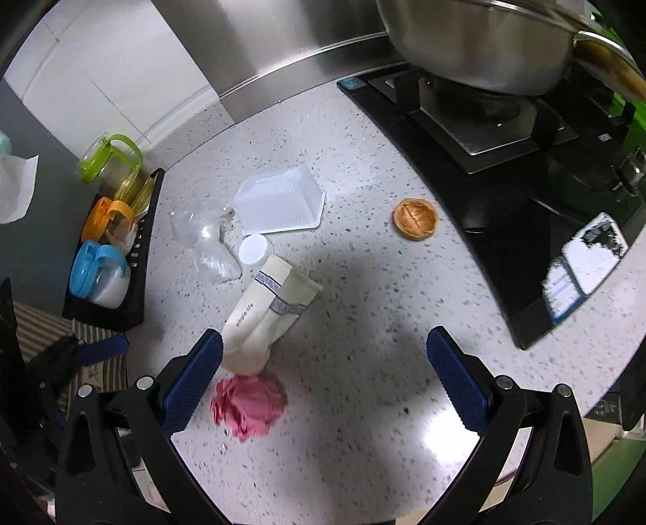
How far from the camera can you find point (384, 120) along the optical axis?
0.252 meters

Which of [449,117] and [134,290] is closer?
[449,117]

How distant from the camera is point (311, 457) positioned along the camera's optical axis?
0.469 feet

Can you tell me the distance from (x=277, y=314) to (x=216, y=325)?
75mm

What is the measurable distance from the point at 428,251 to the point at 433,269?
0.051 feet

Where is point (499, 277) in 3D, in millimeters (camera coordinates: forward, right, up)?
(151, 131, -12)

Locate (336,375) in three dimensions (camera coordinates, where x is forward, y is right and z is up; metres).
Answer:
(0.166, 0.010, -0.082)

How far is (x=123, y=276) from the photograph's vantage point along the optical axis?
26.7 cm

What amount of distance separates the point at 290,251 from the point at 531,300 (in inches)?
8.14

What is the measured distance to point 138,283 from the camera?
0.277 m

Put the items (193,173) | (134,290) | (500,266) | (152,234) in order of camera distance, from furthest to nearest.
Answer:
(193,173) → (152,234) → (134,290) → (500,266)

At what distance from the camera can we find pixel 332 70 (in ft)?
1.064

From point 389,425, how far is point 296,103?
0.421 m

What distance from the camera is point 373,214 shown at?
0.212 m

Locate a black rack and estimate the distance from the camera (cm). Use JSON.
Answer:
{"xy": [133, 259], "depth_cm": 30.7}

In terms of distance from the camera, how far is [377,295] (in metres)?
0.182

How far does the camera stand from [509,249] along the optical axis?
0.154 meters

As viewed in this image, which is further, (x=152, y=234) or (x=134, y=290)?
(x=152, y=234)

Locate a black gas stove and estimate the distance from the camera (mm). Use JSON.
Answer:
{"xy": [505, 133], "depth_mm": 187}
